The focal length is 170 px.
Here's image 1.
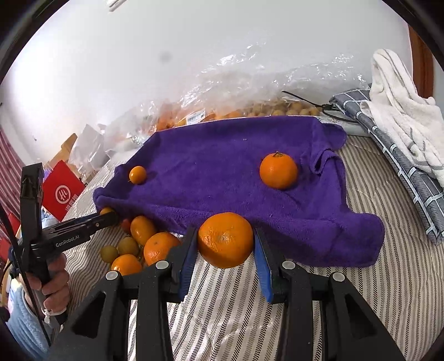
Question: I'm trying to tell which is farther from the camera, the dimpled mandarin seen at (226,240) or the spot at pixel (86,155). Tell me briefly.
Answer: My answer is the spot at pixel (86,155).

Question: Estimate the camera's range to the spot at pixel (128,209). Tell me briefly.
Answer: I'd say 0.20 m.

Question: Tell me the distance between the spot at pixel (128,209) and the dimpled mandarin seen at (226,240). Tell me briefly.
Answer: About 0.16 m, straight-line.

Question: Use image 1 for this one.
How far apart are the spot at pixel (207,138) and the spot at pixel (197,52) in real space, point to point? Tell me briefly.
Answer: Around 0.25 m.

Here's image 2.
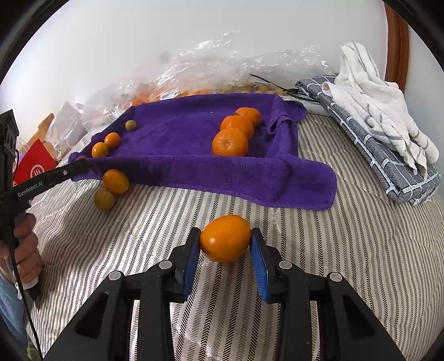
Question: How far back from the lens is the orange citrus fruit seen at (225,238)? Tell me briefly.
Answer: Roughly 0.10 m.

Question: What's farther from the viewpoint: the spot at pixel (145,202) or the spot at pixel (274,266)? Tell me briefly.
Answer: The spot at pixel (145,202) is deeper.

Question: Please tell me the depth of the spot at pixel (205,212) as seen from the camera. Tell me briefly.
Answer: That's 0.16 m.

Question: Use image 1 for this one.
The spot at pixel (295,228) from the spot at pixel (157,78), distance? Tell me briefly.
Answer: Estimated: 0.52 m.

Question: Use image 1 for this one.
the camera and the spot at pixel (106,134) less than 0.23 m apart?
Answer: Nope

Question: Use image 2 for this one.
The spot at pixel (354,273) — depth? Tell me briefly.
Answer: 0.10 m, roughly.

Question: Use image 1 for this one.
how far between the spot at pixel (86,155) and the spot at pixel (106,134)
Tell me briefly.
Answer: Just about 0.23 m.

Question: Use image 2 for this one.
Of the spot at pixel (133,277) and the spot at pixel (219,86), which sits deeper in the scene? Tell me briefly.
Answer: The spot at pixel (219,86) is the more distant one.

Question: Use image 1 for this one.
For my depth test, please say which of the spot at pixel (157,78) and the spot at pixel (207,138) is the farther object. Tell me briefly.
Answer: The spot at pixel (157,78).

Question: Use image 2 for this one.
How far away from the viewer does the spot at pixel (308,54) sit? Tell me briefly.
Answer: Somewhere near 0.23 m.

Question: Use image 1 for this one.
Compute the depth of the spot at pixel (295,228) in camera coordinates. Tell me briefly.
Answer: I'd estimate 0.12 m.

